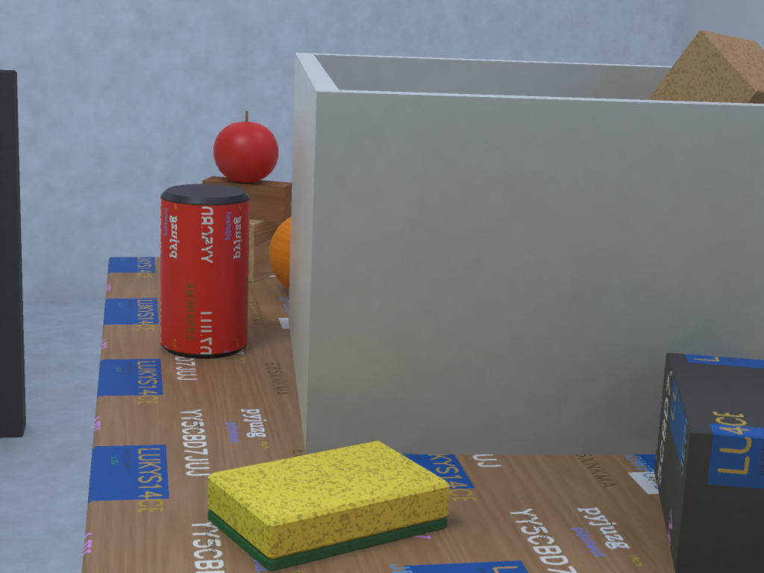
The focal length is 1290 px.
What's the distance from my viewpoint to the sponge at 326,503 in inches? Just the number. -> 25.7
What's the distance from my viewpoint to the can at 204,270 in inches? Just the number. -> 37.2
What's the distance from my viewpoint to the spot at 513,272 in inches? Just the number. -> 30.5
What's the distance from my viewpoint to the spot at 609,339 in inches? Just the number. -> 31.1
